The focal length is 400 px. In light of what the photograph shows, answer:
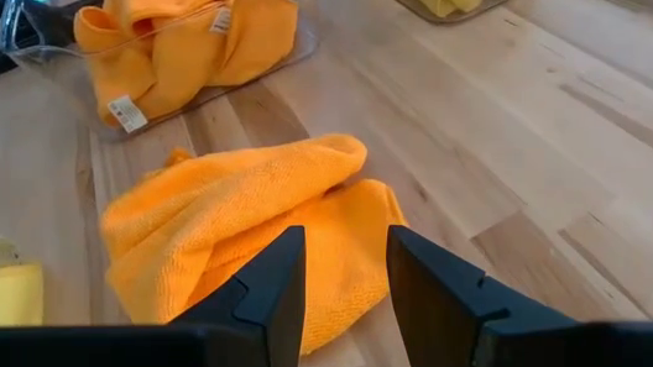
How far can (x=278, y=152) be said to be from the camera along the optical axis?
261 mm

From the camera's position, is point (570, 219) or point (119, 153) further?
point (119, 153)

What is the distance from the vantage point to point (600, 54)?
0.317 meters

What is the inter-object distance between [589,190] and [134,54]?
0.346 metres

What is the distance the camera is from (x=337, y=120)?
0.327 metres

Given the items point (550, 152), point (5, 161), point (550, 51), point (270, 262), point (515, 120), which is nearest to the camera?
point (270, 262)

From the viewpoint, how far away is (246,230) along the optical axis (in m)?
0.250

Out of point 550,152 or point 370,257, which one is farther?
point 550,152

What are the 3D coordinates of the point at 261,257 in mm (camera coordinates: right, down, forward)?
(-14, 15, 83)

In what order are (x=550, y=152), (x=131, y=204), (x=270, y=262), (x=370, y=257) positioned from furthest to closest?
(x=550, y=152) → (x=131, y=204) → (x=370, y=257) → (x=270, y=262)

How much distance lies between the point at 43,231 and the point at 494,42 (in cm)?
40.5

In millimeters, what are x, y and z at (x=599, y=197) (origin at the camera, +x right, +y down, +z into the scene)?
(164, 8, 245)

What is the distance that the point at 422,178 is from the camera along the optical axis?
0.278 m

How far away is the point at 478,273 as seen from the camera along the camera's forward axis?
0.078 m

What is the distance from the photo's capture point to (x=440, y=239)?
0.248m

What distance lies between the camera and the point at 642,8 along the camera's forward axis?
0.341m

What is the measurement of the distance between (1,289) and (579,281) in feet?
1.075

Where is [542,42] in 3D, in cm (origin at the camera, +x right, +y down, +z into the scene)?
(18.1, -11.9, 33.8)

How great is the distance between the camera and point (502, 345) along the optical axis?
5.5 centimetres

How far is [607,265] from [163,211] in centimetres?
25.4

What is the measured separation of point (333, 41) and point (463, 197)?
0.710 feet

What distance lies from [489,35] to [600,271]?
0.226 m

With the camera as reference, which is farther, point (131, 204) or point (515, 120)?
point (515, 120)
